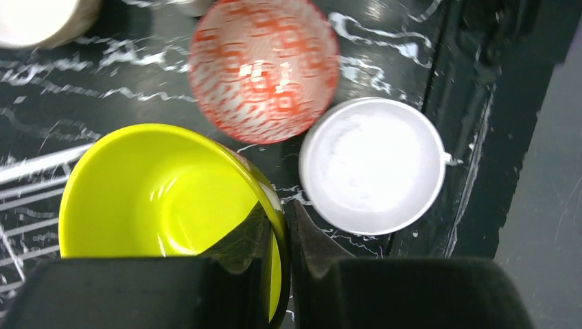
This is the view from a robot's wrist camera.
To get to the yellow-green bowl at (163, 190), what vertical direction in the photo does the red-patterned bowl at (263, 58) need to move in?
Down
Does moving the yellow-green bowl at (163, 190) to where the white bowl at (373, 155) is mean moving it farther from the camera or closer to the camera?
Farther
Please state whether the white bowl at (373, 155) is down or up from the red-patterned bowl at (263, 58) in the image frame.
Down
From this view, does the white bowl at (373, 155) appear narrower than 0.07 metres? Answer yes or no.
No
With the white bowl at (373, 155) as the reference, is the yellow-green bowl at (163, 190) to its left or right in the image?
Left
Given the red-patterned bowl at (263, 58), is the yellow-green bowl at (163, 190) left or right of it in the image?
Left
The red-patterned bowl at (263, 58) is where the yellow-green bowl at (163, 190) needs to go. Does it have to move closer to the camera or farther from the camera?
Farther
